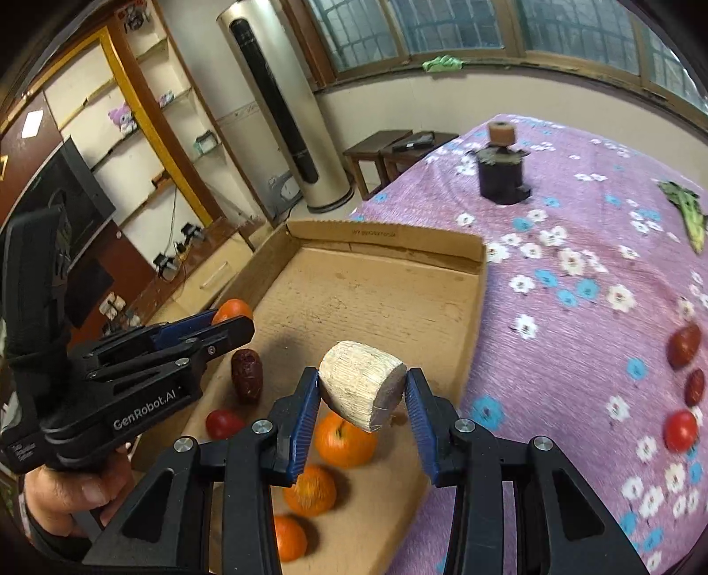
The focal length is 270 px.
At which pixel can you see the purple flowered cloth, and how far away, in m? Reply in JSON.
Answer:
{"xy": [575, 336], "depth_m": 0.156}

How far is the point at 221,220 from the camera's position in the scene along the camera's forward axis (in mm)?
1682

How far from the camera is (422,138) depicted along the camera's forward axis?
1142 millimetres

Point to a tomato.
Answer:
(680, 429)

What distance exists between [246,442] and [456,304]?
18.1 cm

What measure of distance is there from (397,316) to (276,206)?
208.6cm

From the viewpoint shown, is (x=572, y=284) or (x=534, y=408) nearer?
(x=534, y=408)

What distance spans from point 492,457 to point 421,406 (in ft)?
0.11

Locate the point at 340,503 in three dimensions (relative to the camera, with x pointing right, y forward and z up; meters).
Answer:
(-0.013, 0.136, -0.123)

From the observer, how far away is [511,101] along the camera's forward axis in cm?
81.8

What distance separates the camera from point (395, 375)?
0.11 m

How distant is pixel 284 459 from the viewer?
0.07m

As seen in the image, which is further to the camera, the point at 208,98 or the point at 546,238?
the point at 208,98

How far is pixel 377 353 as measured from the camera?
0.11 meters

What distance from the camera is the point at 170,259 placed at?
1426mm

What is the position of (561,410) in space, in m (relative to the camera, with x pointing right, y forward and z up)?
(0.130, 0.132, -0.069)

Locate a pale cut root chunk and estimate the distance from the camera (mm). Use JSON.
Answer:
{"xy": [362, 389], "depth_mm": 102}

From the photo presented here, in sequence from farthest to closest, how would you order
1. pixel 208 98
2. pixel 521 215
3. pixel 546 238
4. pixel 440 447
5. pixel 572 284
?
pixel 208 98, pixel 521 215, pixel 546 238, pixel 572 284, pixel 440 447

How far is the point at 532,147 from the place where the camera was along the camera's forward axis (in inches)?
13.49

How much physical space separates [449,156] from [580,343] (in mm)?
324
